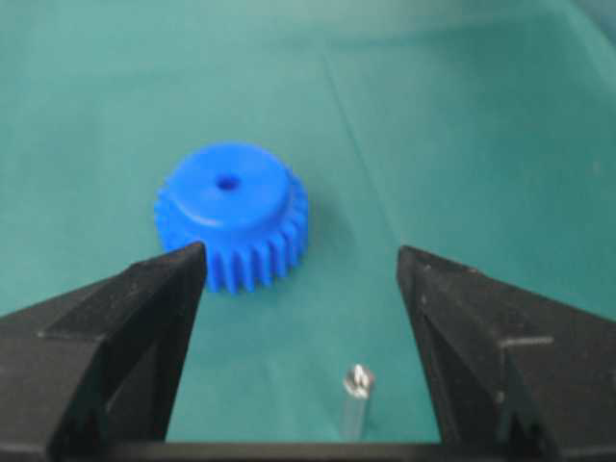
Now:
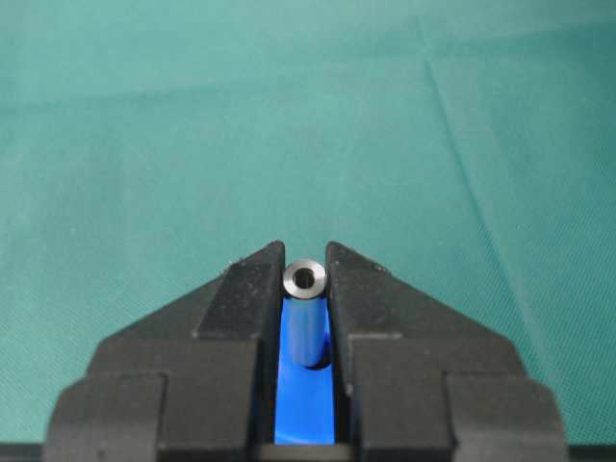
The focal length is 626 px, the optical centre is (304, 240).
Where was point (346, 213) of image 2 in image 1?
[261, 135]
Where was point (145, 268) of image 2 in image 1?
[116, 168]
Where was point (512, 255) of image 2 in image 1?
[375, 157]
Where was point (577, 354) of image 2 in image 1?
[416, 210]
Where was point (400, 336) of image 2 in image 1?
on the gripper
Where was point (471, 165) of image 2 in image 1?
[350, 107]
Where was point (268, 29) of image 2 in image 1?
[210, 29]
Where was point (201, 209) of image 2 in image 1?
[157, 134]
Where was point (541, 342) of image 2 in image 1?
[391, 204]
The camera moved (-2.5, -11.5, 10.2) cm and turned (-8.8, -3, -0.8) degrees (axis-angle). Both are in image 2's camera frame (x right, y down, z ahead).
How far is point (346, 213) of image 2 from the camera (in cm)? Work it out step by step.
Same point in image 1: (261, 135)
Lens distortion: small
With the camera's turn undone = (261, 135) rotated by (8.8, 3, 0.8) degrees = (295, 33)
Parallax in y = 33 − 213 = -180 px
Pixels from centre = 33 − 240 = -207 px
Depth = (focal length × move down − pixels from centre × move ahead) ÷ parallax = (626 × (-11.5) − (-207) × 10.2) ÷ (-180) = (-7199 − (-2111.4)) ÷ (-180) = -5087.6 ÷ (-180) = 28.3 cm
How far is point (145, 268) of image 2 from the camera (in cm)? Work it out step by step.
Same point in image 1: (116, 168)
Lens distortion: small
With the camera's turn undone = (116, 168) rotated by (8.8, 3, 0.8) degrees = (148, 67)
Parallax in y = 67 − 268 = -201 px
Pixels from centre = 67 − 240 = -173 px
Depth = (focal length × move down − pixels from centre × move ahead) ÷ parallax = (626 × (-11.5) − (-173) × 10.2) ÷ (-201) = (-7199 − (-1764.6)) ÷ (-201) = -5434.4 ÷ (-201) = 27.0 cm
